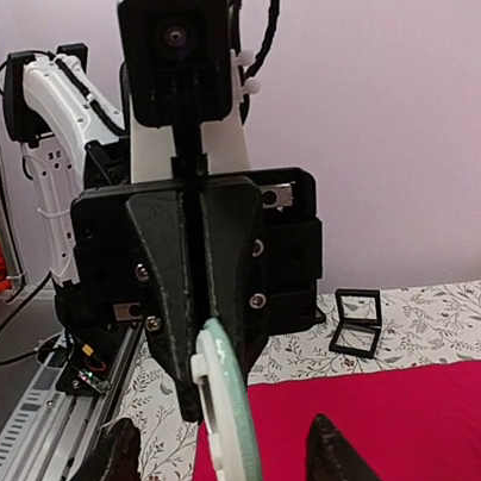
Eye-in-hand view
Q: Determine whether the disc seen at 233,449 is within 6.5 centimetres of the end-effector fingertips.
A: Yes
